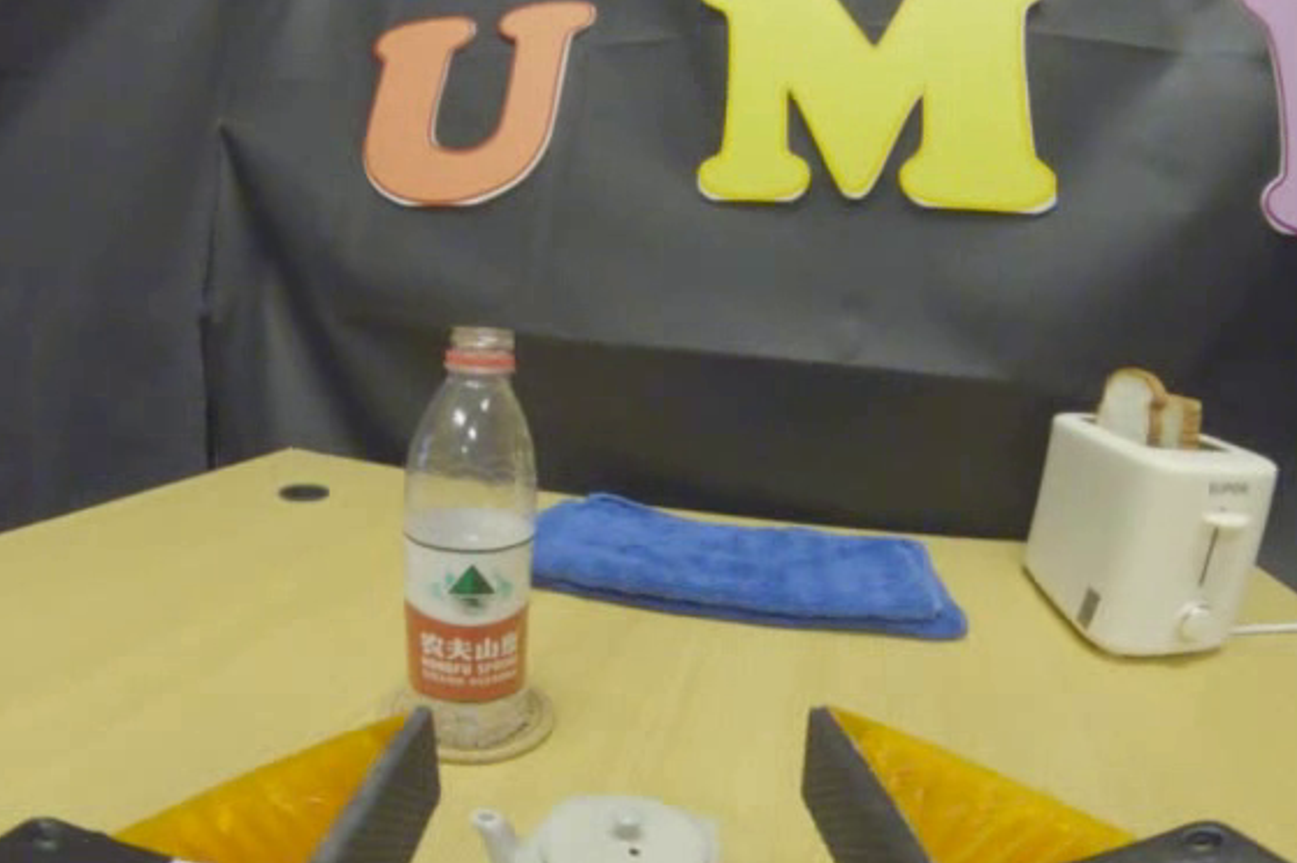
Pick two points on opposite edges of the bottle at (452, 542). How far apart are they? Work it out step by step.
Actual size: about 5.1 cm
Opposite edges: (407, 543), (530, 542)
Size in pixels = sqrt((530 - 407)^2 + (543 - 542)^2) = 123 px
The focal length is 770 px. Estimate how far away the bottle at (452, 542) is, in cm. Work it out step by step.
Depth = focal length * actual size / size in pixels = 770 * 5.1 / 123 = 31.9 cm
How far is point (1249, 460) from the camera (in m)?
0.39
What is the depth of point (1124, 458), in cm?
46.0
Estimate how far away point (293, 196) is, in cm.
90.4
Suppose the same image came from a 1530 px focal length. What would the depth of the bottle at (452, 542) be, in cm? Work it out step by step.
Depth = focal length * actual size / size in pixels = 1530 * 5.1 / 123 = 63.4 cm
